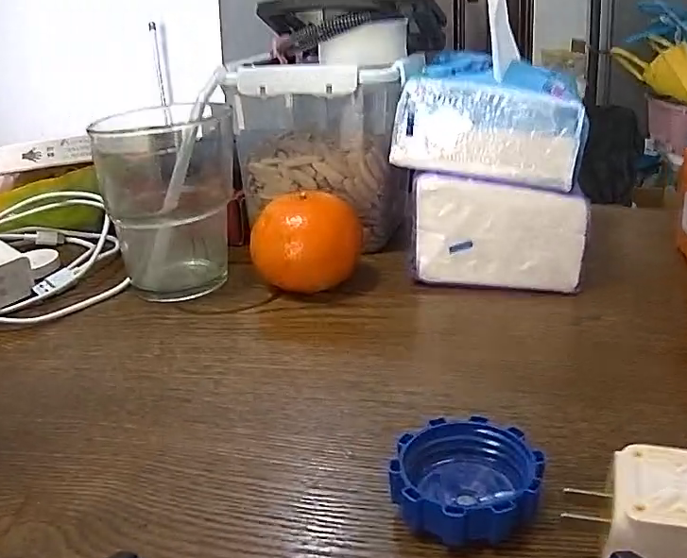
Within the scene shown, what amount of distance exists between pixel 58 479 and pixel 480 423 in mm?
168

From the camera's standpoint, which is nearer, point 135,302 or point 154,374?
point 154,374

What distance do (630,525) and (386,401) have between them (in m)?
0.137

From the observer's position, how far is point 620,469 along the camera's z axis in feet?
0.674

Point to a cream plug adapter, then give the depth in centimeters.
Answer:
(678, 515), 18.3 centimeters

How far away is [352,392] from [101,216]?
0.972 feet

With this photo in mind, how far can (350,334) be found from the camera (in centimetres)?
36.1

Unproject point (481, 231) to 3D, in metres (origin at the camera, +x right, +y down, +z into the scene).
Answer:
(0.077, -0.027, 0.391)

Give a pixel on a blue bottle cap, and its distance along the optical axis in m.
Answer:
[467, 481], 0.237 m

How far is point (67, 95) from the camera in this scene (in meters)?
2.722

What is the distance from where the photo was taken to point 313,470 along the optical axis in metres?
0.262

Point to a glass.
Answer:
(167, 197)

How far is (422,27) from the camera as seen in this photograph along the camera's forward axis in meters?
0.440

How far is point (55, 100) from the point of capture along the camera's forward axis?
273.8 cm

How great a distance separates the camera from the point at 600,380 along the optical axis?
31.2cm

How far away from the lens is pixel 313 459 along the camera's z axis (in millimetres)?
269

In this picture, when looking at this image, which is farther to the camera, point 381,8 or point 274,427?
point 381,8

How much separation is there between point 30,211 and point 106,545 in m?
0.343

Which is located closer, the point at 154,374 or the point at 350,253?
the point at 154,374

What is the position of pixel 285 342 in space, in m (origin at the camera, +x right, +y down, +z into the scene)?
(-0.029, 0.032, 0.358)
